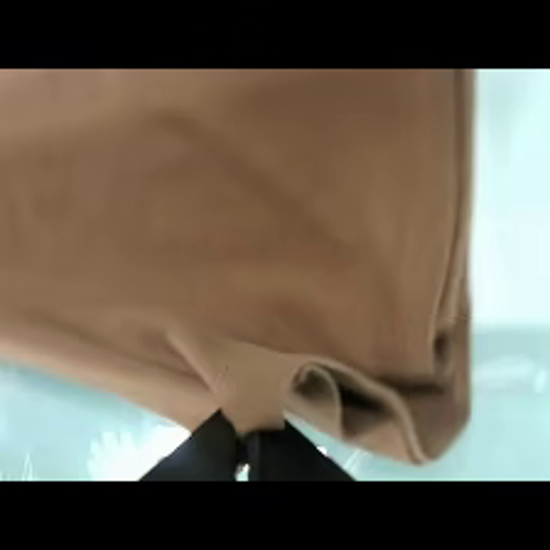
Input: how far apart the surface at x=538, y=290 and the surface at x=195, y=236
Output: Roughly 13.7 cm.
Input: How much distance lies between the surface at x=548, y=406 and the surface at x=467, y=217, point to point?
Output: Roughly 8.3 cm.
Input: Range to the surface at x=232, y=207?
Output: Roughly 23.6 cm.
Input: Along the viewing direction, how far away is the surface at x=548, y=406?
Output: Roughly 22.6 cm.
Input: Compute the norm of the vector from the surface at x=502, y=465 to the surface at x=487, y=335.
Output: Roughly 6.0 cm.
